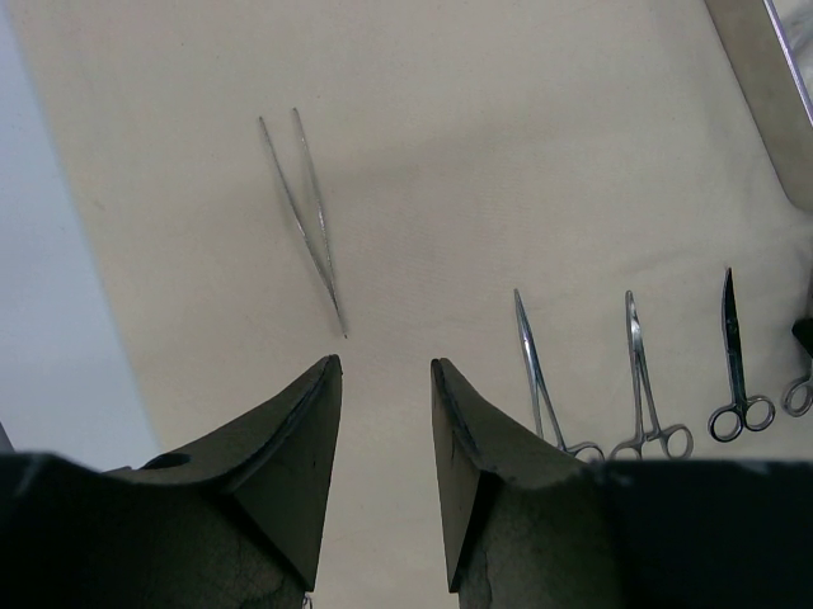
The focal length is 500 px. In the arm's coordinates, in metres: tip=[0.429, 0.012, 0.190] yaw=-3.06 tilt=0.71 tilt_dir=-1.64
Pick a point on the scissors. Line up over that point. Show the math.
Scissors: pixel (529, 349)
Going straight down, the gripper lands at: (365, 287)
Error right in the image ≈ 0.110 m
Error up in the image ≈ -0.044 m
Image right, in the arm's axes = (cos(yaw), sin(yaw)) = (cos(-3.06), sin(-3.06)) = (-0.997, -0.082)
Image up, in the arm's axes = (-sin(yaw), cos(yaw)) = (0.082, -0.997)
Move = error right × image right + error up × image up = 0.110 × (-0.997, -0.082) + (-0.044) × (0.082, -0.997) = (-0.113, 0.035) m
Target = tip + move = (0.429, 0.012) + (-0.113, 0.035) = (0.316, 0.047) m
Length of the move = √((-0.113)² + 0.035²) = 0.118 m
Lined up to begin with (within 0.02 m)? 0.118 ≥ 0.02, so no
